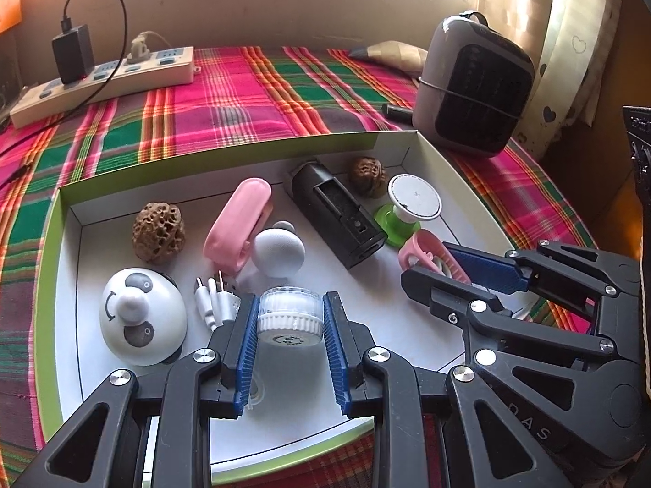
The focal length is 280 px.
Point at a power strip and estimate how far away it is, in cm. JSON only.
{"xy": [165, 67], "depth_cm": 24.9}
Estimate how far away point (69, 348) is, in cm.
9.4
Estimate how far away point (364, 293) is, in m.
0.141
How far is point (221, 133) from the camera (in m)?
0.213
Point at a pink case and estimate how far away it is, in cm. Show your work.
Position in the image: (247, 210)
Endpoints: (216, 268), (261, 178)
Size in pixels = sqrt((261 - 216)**2 + (268 - 178)**2) = 101 px
True size ~ 5.1 cm
Distance = focal length * true size / size in pixels = 280 * 5.1 / 101 = 14.1 cm
